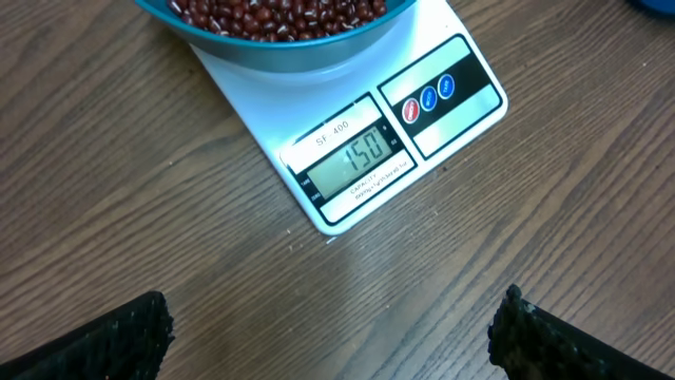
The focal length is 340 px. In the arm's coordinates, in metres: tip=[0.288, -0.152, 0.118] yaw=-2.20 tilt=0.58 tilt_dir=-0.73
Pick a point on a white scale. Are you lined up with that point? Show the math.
White scale: at (357, 122)
Where the gripper would land: (324, 267)
Gap right in the picture ≈ 0.018 m
Gap up in the picture ≈ 0.089 m
Picture right, in the arm's axes = (cos(yaw), sin(yaw)) = (cos(-2.20), sin(-2.20)) = (-0.589, -0.808)
Picture up, in the arm's axes = (-sin(yaw), cos(yaw)) = (0.808, -0.589)
Move = gap right · picture right + gap up · picture up = 0.018 · (-0.589, -0.808) + 0.089 · (0.808, -0.589) = (0.061, -0.067) m
Goal = tip + move = (0.288, -0.152) + (0.061, -0.067) = (0.349, -0.219) m
Distance to move = √(0.061² + (-0.067)²) = 0.091 m
Lined up (within 0.02 m)? 0.091 ≥ 0.02, so no
